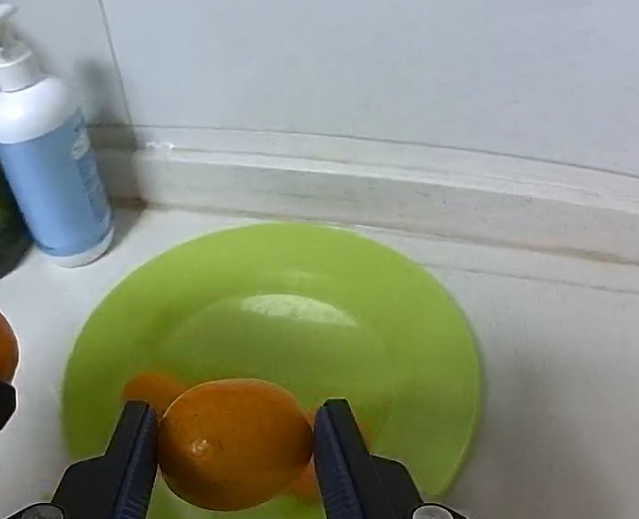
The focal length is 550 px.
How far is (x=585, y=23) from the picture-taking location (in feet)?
0.894

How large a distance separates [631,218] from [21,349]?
1.364 ft

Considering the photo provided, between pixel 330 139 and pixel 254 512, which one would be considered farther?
pixel 330 139

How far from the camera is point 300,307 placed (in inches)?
12.90

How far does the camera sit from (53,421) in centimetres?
27.4

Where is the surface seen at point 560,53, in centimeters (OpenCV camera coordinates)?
(14.7, -12.0, 28.9)

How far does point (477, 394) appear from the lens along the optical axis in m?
0.265

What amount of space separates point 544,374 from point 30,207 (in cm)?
33.5

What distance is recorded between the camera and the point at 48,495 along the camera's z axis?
24.0cm

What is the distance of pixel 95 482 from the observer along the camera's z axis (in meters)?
0.084

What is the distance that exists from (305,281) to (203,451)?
231mm

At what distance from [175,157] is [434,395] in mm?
244

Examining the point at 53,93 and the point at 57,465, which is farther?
the point at 53,93

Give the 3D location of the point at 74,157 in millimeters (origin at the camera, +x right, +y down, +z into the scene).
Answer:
(-150, -65, 311)

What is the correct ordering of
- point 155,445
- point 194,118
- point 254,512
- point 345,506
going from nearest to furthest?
point 345,506, point 155,445, point 254,512, point 194,118

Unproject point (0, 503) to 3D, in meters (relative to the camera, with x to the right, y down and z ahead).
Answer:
(-0.164, 0.131, 0.233)

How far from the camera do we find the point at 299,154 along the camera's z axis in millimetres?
373

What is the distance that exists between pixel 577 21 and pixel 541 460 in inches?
9.50

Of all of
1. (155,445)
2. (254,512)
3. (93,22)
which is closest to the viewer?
(155,445)

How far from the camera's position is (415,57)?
1.023ft

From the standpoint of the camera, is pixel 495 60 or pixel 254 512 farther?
pixel 495 60

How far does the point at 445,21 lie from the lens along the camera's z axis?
293 millimetres

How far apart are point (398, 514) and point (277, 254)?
0.272 metres
